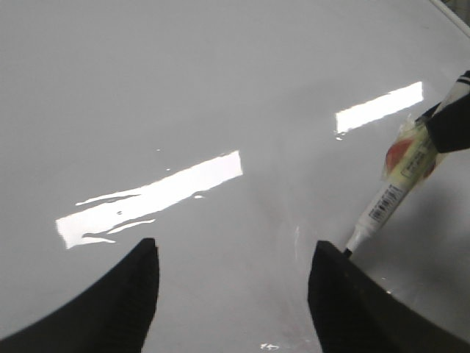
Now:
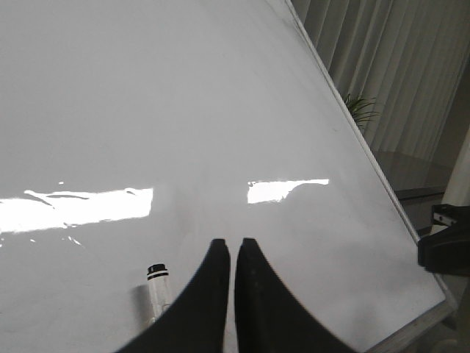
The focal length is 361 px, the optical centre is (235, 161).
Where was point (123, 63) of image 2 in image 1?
[145, 41]
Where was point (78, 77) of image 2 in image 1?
[99, 78]
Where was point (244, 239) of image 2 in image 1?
on the gripper
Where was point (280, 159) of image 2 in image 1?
[367, 89]
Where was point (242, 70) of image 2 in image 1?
out of view
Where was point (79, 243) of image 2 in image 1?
hidden
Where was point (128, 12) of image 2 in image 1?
out of view
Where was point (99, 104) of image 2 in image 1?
[132, 101]
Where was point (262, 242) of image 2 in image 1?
[373, 202]
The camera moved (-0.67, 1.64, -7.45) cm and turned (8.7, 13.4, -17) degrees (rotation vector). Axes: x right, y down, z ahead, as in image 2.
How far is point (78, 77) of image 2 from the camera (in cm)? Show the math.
In image 1: (99, 78)
Lens distortion: small
Corrected for the turn = (99, 78) rotated by (-8.7, -13.4, 17) degrees = (25, 76)
Disparity in x = 25 - 78 = -53 px
Pixels from centre = 25 - 235 = -210 px
Depth = (focal length * move right - pixels from centre * move ahead) / disparity = (361 * (-0.67) - (-210) * (-7.45)) / (-53) = (-241.87 - 1564.5) / (-53) = -1806.37 / (-53) = 34.1 cm
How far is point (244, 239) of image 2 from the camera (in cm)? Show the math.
In image 1: it moves with the camera, so can't triangulate
Depth ≈ 11.1 cm
